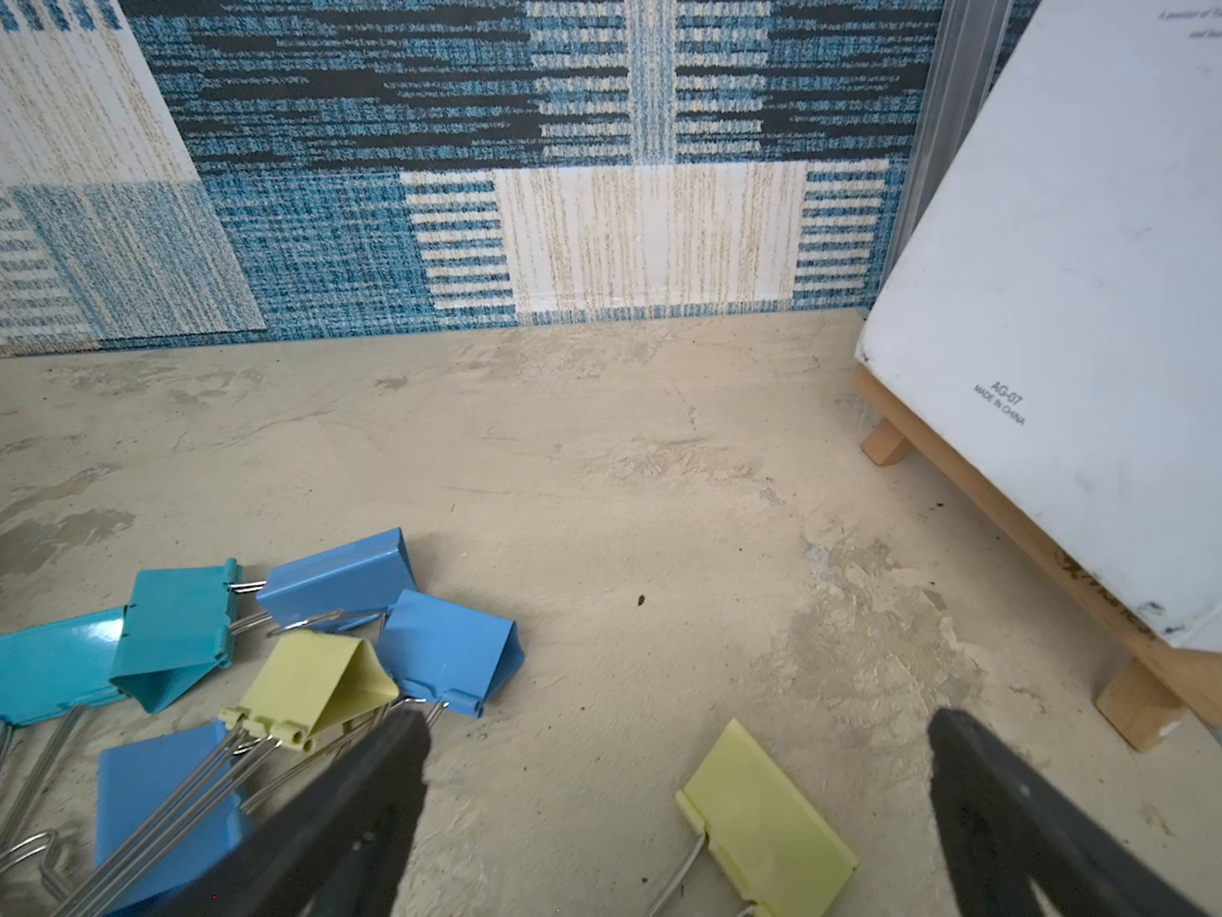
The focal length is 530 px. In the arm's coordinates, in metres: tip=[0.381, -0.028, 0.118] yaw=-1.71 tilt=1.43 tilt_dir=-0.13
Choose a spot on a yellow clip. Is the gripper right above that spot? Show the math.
Yellow clip: at (762, 825)
Spot straight below the gripper: below the image
Error right in the image ≈ 0.028 m
Error up in the image ≈ 0.029 m
Image right, in the arm's axes = (cos(yaw), sin(yaw)) = (cos(-1.71), sin(-1.71)) = (-0.139, -0.990)
Image up, in the arm's axes = (-sin(yaw), cos(yaw)) = (0.990, -0.139)
Move = error right × image right + error up × image up = 0.028 × (-0.139, -0.990) + 0.029 × (0.990, -0.139) = (0.025, -0.032) m
Target = tip + move = (0.381, -0.028) + (0.025, -0.032) = (0.406, -0.060) m
Length of the move = √(0.025² + (-0.032)²) = 0.041 m
Lined up (within 0.02 m)? 0.041 ≥ 0.02, so no
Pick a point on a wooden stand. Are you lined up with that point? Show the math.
Wooden stand: at (1032, 539)
Spot straight below the gripper: below the image
Error right in the image ≈ 0.144 m
Error up in the image ≈ 0.109 m
Image right, in the arm's axes = (cos(yaw), sin(yaw)) = (cos(-1.71), sin(-1.71)) = (-0.139, -0.990)
Image up, in the arm's axes = (-sin(yaw), cos(yaw)) = (0.990, -0.139)
Move = error right × image right + error up × image up = 0.144 × (-0.139, -0.990) + 0.109 × (0.990, -0.139) = (0.088, -0.158) m
Target = tip + move = (0.381, -0.028) + (0.088, -0.158) = (0.469, -0.186) m
Length of the move = √(0.088² + (-0.158)²) = 0.181 m
Lined up (within 0.02 m)? 0.181 ≥ 0.02, so no
